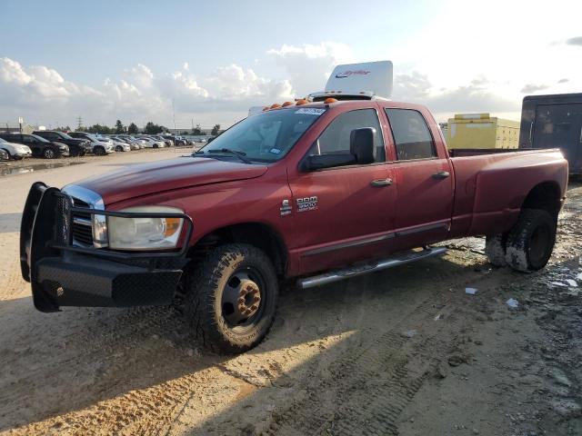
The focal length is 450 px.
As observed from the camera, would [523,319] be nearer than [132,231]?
No

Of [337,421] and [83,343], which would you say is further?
[83,343]

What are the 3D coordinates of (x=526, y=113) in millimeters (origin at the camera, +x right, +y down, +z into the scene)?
(7252, -3240, 13930)

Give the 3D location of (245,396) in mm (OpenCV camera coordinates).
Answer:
(-293, 1165, 2943)

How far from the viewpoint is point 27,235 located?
3.36 m

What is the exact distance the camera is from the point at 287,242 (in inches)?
141

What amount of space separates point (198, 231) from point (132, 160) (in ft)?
93.2

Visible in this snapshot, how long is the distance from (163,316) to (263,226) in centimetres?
140

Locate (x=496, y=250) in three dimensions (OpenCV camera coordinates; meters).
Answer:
(2.51, 0.39, 5.50)

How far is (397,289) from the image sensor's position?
489 cm

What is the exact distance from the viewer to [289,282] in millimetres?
5105

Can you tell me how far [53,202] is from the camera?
10.2 feet

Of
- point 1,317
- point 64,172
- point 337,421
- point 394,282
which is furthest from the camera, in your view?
point 64,172

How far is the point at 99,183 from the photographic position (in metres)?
3.29

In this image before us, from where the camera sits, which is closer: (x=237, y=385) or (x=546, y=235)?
(x=237, y=385)

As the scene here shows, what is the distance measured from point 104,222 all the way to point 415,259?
9.57 ft

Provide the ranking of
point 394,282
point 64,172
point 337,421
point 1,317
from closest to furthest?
point 337,421 → point 1,317 → point 394,282 → point 64,172

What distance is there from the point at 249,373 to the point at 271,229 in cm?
107

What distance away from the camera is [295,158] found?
3631mm

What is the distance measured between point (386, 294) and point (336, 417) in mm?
2160

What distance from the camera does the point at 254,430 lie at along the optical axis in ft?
8.60

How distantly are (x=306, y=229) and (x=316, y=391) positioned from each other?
125cm

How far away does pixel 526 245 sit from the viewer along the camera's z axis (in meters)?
5.24
